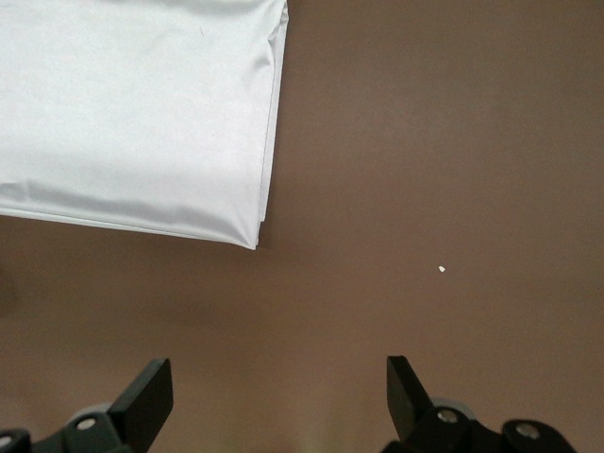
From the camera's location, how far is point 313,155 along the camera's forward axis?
1.720ft

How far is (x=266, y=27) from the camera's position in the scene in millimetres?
476

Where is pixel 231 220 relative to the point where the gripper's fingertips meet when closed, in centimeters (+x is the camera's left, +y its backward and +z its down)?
(9.5, -36.8, -7.1)

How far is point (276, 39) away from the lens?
48.4 centimetres

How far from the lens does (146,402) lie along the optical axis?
12.5 cm

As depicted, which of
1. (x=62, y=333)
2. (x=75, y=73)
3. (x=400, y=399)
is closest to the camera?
(x=400, y=399)

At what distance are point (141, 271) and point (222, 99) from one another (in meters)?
0.290

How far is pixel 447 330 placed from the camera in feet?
1.890

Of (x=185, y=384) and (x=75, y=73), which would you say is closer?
(x=75, y=73)

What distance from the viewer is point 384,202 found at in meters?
0.536

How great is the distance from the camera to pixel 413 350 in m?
0.585

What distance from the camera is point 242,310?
0.577 meters

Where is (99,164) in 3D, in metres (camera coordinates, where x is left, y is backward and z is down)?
(0.298, -0.528, -0.092)

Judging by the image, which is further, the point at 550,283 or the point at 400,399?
the point at 550,283

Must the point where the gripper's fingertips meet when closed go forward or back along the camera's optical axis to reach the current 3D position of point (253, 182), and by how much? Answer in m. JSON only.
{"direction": "forward", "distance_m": 0.360}

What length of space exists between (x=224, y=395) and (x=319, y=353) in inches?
7.07

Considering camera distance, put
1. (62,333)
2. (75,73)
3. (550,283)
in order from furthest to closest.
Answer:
(62,333) > (550,283) > (75,73)

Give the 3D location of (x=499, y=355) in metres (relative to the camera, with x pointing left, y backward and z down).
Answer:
(-0.315, -0.583, 0.205)

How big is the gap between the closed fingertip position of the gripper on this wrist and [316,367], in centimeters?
46.4

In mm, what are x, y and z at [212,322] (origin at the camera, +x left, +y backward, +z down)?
(146, -583, 151)

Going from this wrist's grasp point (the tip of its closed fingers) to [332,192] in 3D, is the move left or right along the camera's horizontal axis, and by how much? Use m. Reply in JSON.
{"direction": "right", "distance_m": 0.052}

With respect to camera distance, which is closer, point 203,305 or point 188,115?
point 188,115

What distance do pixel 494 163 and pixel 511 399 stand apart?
0.392 metres

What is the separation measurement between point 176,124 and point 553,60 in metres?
0.525

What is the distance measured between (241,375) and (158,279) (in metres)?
0.207

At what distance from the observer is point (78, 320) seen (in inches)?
23.20

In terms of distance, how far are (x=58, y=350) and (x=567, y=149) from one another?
0.848 meters
